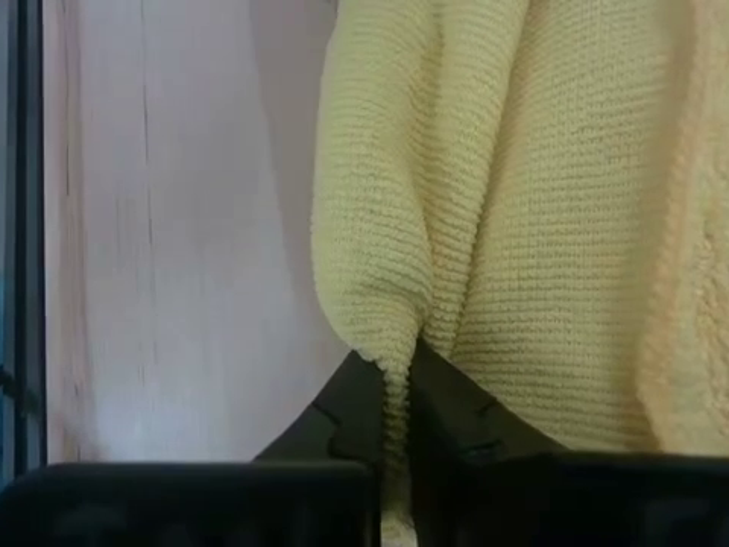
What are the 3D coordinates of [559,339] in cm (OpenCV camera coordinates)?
(3.9, 1.3, 10.2)

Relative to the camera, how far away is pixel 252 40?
0.506 feet

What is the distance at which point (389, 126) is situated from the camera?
0.107 m

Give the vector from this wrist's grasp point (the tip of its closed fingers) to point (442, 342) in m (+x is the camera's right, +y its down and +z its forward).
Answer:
(0.013, -0.004, -0.002)

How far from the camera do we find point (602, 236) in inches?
4.08

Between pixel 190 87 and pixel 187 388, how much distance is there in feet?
0.319

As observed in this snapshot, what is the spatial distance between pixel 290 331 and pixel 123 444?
6.3 centimetres

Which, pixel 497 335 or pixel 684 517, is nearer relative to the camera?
pixel 684 517

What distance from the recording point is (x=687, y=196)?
9.8 cm

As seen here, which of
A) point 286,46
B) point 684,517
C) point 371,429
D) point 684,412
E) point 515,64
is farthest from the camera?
point 286,46

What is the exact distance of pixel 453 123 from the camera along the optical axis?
4.41 inches

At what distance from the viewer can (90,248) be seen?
0.161 m

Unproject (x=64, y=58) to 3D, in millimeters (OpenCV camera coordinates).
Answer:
(-120, -86, 189)

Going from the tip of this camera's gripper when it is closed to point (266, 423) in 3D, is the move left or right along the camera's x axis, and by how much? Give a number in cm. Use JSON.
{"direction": "left", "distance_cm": 2.8}

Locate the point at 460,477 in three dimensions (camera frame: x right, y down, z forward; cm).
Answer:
(1.2, 2.5, 6.1)

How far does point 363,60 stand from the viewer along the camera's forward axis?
0.361 ft

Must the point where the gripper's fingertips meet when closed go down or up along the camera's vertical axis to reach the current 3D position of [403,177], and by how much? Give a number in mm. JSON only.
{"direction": "up", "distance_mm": 39}

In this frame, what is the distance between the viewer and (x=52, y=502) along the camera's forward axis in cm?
3.4

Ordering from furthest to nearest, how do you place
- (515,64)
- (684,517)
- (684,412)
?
(515,64), (684,412), (684,517)

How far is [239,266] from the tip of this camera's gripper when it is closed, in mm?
53

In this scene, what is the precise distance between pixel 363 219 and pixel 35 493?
7.5 centimetres

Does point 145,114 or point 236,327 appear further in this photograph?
point 145,114

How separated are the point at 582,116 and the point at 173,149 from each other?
11.9 cm

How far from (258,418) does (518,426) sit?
7.6 centimetres

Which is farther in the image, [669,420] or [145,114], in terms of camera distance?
[145,114]

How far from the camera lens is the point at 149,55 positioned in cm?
17.1

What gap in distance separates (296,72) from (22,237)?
12.1 centimetres
